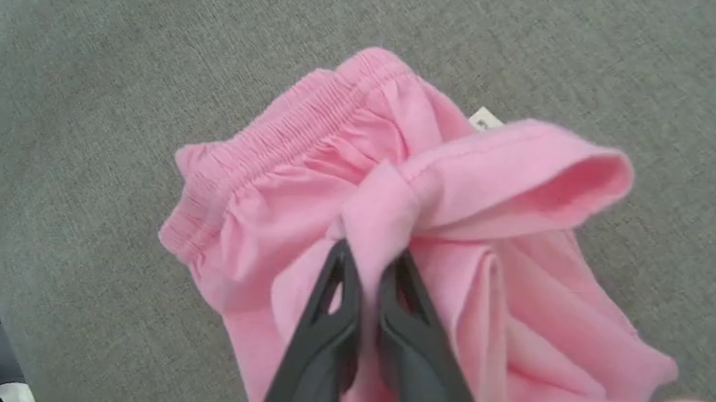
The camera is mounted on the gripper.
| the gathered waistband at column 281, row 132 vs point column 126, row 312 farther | point column 126, row 312 |
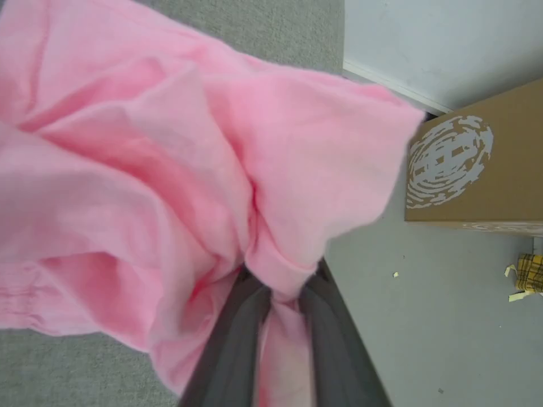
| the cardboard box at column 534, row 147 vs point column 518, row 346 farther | point column 518, row 346 |
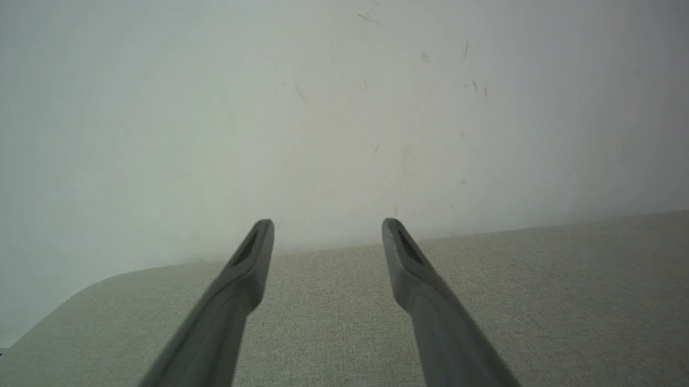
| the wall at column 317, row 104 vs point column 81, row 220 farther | point column 81, row 220 |
